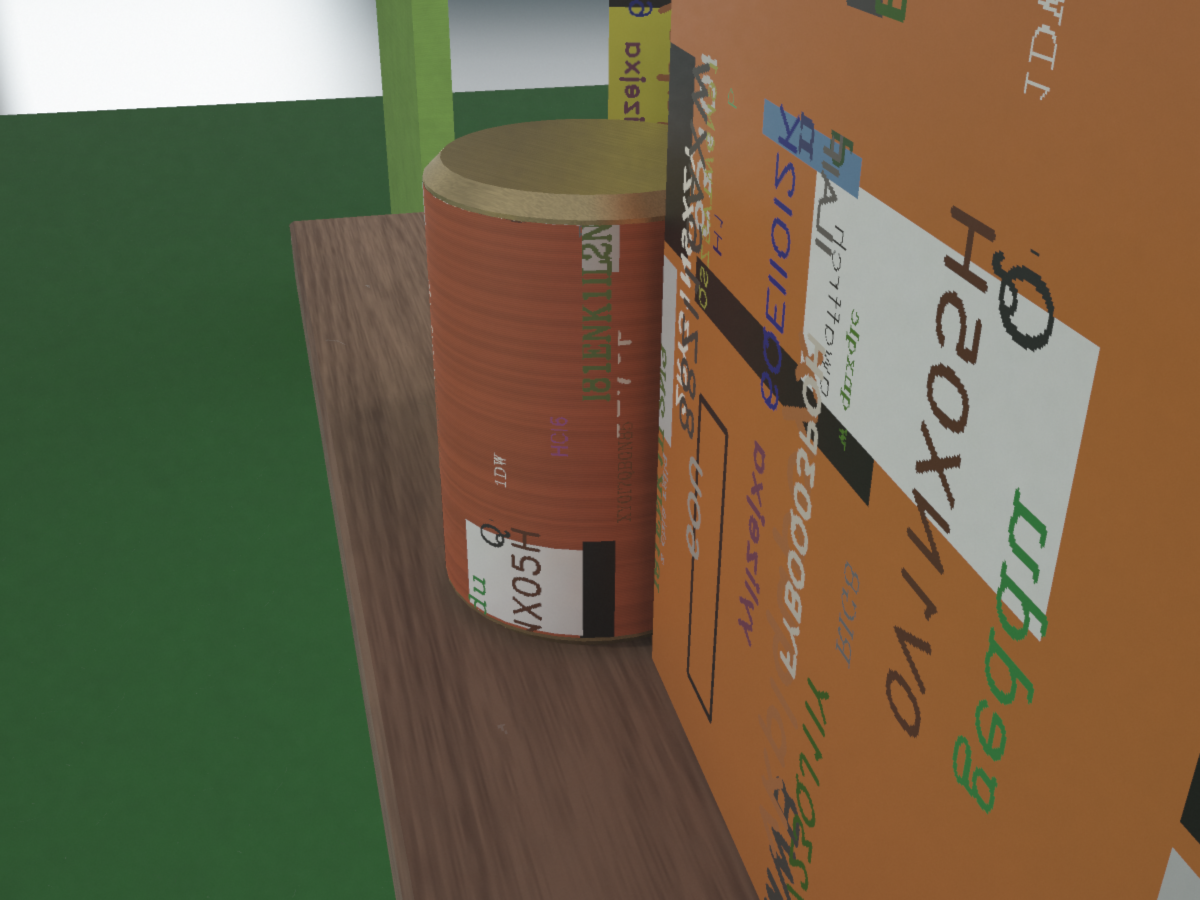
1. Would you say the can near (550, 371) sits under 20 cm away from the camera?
no
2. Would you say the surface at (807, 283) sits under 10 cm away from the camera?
no
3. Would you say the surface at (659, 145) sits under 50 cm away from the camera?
yes
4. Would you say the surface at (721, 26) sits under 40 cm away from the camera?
yes
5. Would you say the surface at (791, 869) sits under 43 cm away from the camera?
yes
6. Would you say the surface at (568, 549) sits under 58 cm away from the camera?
yes
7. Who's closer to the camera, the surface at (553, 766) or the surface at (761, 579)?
surface at (761, 579)
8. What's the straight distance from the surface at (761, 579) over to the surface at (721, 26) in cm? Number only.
9.1
